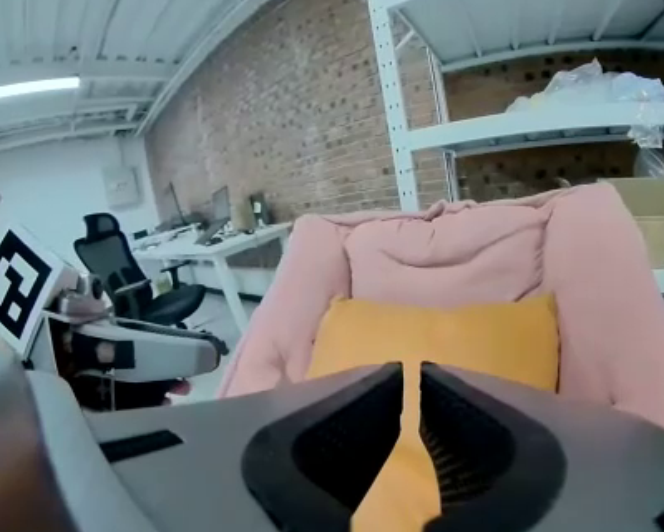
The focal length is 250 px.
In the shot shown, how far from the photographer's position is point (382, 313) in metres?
0.381

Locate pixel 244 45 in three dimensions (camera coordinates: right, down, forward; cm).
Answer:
(-82.8, -170.3, 162.8)

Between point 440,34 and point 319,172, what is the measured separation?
1.099 m

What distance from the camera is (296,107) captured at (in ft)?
5.001

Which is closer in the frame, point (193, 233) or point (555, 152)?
point (555, 152)

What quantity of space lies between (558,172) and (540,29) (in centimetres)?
62.7

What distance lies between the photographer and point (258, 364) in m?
0.433

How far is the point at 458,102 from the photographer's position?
92.3cm

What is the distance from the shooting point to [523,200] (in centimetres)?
32.5

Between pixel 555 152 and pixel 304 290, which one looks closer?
pixel 304 290

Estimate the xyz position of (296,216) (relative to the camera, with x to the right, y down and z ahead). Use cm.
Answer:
(-26.9, -35.4, 186.7)

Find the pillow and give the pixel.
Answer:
[444,330]

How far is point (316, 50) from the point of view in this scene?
1.285 m

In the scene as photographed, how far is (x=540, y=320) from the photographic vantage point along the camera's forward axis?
0.250 m

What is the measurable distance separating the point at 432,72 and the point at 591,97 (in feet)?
2.506

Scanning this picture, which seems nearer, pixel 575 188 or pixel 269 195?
pixel 575 188

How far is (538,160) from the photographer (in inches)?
31.54

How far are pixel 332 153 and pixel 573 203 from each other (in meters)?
1.415
